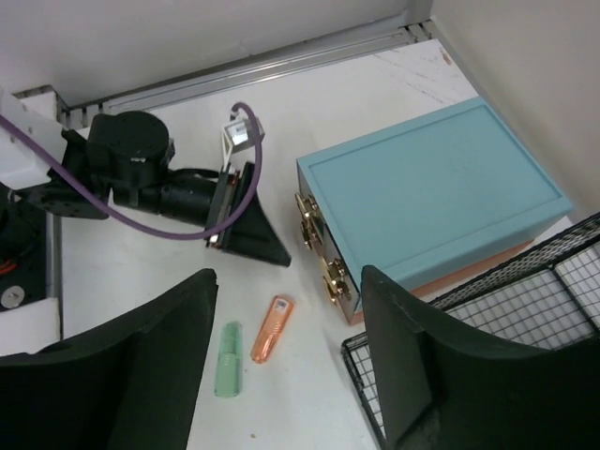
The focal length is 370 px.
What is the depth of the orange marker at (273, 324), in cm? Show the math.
Physical size ~ 8.5 cm
Endpoints: (256, 362), (286, 296)
Size in the image = sqrt((286 - 256)**2 + (362 - 296)**2) = 72 px
Distance from the camera = focal length * physical size / size in the image = 370 * 8.5 / 72 = 43.7 cm
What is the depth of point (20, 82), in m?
0.649
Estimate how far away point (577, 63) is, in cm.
46.1
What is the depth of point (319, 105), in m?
0.624
